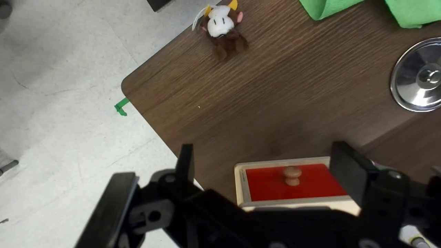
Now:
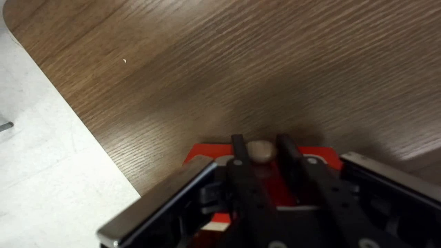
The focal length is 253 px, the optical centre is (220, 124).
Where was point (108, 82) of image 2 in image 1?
[187, 120]
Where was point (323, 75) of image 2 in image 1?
[313, 105]
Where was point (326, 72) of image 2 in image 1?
[315, 103]
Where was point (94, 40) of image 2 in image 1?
[180, 97]
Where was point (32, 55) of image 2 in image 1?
[138, 108]
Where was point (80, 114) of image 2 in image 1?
[167, 141]
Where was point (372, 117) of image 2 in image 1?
[341, 125]
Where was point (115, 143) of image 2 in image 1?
hidden
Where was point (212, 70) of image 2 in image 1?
[251, 107]
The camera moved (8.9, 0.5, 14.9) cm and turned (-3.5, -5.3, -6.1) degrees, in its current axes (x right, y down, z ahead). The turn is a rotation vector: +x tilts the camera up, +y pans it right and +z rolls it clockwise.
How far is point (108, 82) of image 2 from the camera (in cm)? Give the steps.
In image 1: (187, 120)
Lens distortion: small
With the camera's turn undone = (187, 120) rotated by (3.5, 5.3, 6.1) degrees = (212, 102)
Parallax in x = 212 - 108 = 104 px
Pixels from centre = 212 - 220 = -8 px
Depth = (focal length · move right - pixels from centre · move ahead) / parallax = (253 · 8.9 - (-8) · 14.9) / 104 = (2251.7 - (-119.2)) / 104 = 2370.9 / 104 = 22.8 cm
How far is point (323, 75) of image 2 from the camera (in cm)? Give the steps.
In image 1: (313, 105)
Lens distortion: small
With the camera's turn undone = (313, 105) rotated by (3.5, 5.3, 6.1) degrees = (344, 100)
Parallax in y = 100 - 75 = 25 px
Pixels from centre = 100 - 124 = -24 px
Depth = (focal length · move down - pixels from centre · move ahead) / parallax = (253 · 0.5 - (-24) · 14.9) / 25 = (126.5 - (-357.6)) / 25 = 484.1 / 25 = 19.4 cm
